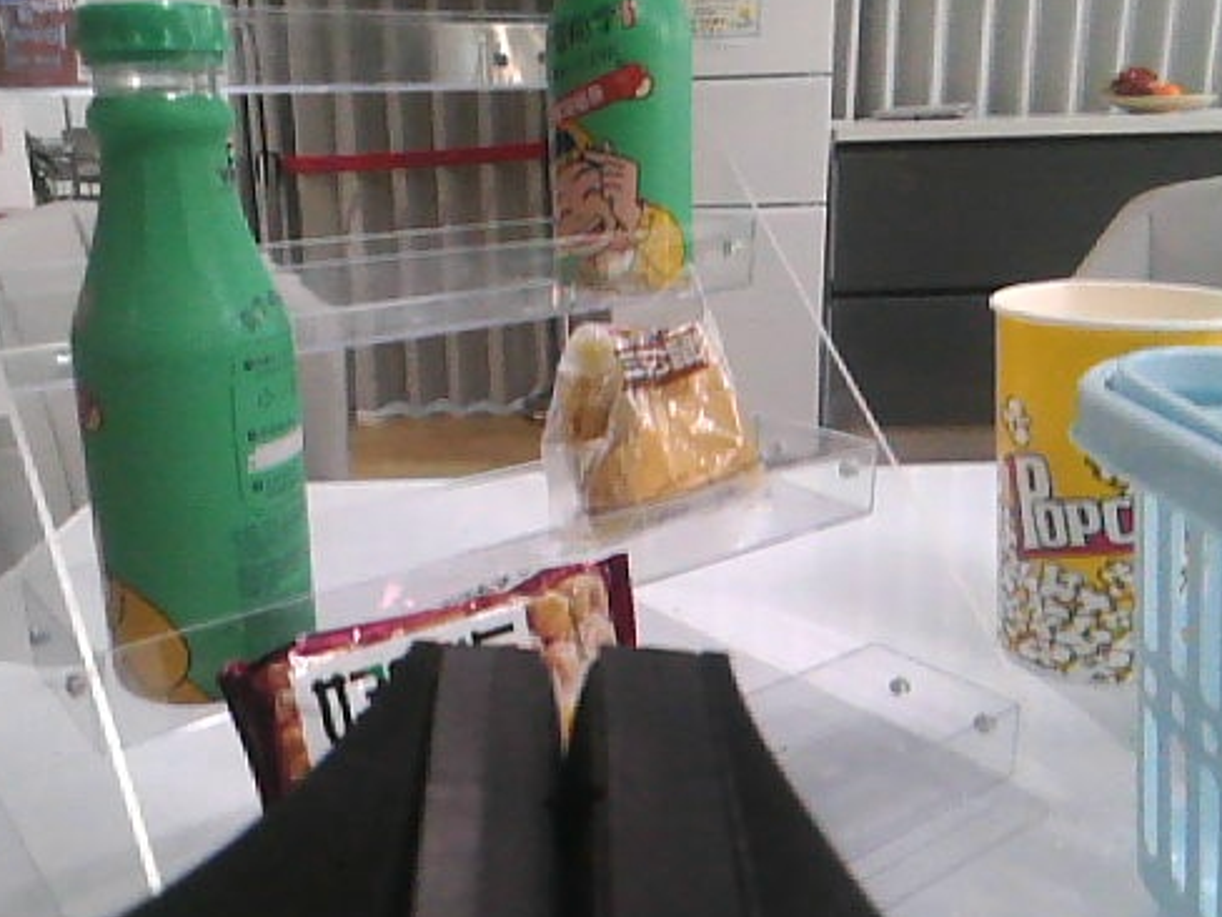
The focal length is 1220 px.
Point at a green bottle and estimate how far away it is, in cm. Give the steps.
Pixel: (181, 324)
Edges: (73, 360), (292, 336)
Size in the image = sqrt((292 - 73)**2 + (360 - 336)**2) = 220 px
True size ~ 6.4 cm
Depth = focal length * true size / size in the image = 1220 * 6.4 / 220 = 35.5 cm
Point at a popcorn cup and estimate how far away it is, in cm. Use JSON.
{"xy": [1065, 522], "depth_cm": 57.8}
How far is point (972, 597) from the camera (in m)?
0.702
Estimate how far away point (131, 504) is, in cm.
37.0
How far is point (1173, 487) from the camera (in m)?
0.333
